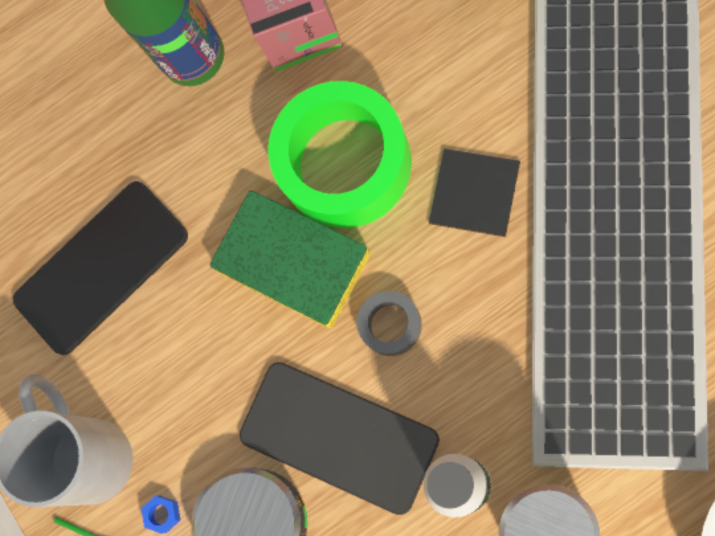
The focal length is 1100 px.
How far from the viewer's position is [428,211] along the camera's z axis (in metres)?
0.893

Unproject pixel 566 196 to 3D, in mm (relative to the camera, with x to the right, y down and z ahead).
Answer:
(163, -56, 860)

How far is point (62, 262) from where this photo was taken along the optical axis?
0.926m

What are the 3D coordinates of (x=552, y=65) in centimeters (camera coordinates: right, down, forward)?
(15.6, -16.2, 88.2)

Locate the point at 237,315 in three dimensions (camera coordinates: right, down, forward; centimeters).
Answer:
(-9.7, 3.9, 90.2)

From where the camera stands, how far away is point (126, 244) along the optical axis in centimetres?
92.0

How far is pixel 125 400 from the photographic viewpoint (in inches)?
35.55

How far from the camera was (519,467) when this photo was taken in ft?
2.762

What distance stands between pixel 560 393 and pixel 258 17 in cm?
37.2

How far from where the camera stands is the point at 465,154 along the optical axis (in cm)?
89.2

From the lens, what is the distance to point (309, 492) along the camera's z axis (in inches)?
34.03

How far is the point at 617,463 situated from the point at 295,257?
29.4 centimetres

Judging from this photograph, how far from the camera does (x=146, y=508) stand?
2.851 ft

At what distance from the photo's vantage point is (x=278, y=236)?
2.896 ft
